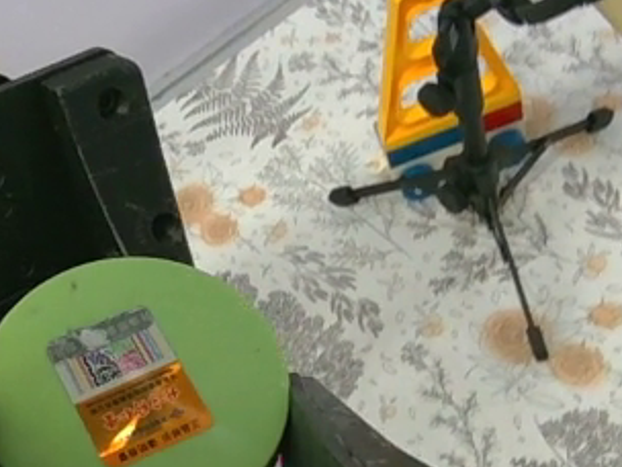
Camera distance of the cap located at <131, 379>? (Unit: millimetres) Approximately 135 mm
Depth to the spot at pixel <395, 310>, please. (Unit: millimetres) Approximately 631 mm
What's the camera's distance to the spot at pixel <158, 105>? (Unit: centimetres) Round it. Approximately 82 cm
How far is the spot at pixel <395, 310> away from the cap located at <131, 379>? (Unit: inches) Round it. Approximately 20 in
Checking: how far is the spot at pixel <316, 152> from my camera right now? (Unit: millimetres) Approximately 732 mm
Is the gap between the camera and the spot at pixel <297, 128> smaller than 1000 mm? Yes
